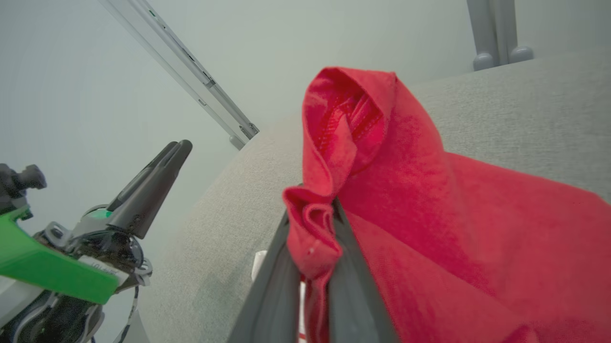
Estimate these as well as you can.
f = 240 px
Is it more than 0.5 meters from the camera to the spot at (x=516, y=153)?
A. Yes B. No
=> B. No
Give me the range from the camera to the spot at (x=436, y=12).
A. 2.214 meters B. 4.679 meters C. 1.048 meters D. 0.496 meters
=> D. 0.496 meters
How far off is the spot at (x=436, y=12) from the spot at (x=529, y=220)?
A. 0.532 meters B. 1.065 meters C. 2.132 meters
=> A. 0.532 meters
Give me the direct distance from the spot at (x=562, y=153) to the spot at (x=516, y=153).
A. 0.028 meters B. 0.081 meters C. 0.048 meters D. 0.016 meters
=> A. 0.028 meters
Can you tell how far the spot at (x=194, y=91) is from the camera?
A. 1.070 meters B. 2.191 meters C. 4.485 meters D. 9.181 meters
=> A. 1.070 meters
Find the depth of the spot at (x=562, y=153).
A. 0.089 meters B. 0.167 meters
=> B. 0.167 meters
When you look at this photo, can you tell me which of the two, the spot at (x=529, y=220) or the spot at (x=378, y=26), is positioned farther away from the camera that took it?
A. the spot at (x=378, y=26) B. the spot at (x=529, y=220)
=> A. the spot at (x=378, y=26)
